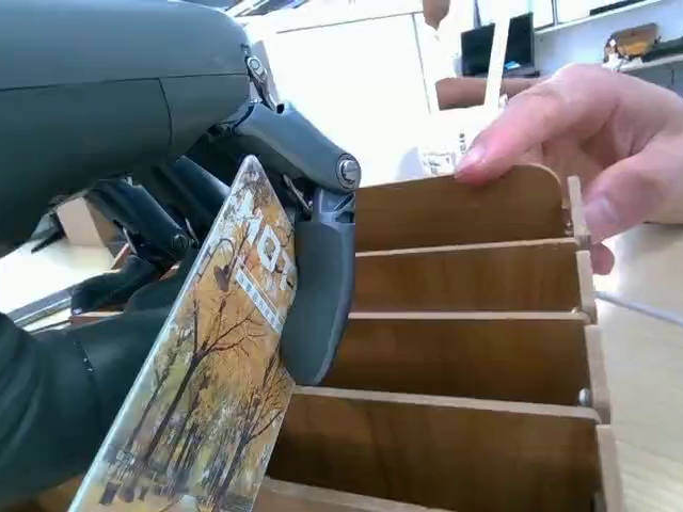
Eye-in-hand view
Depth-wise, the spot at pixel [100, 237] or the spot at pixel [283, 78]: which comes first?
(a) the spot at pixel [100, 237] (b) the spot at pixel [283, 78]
(b) the spot at pixel [283, 78]
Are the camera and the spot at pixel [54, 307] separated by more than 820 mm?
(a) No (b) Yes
(a) No
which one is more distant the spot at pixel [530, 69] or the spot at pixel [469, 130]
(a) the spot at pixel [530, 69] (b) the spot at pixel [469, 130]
(a) the spot at pixel [530, 69]
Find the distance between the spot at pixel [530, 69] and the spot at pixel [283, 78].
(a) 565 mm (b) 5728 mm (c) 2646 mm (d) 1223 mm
(c) 2646 mm
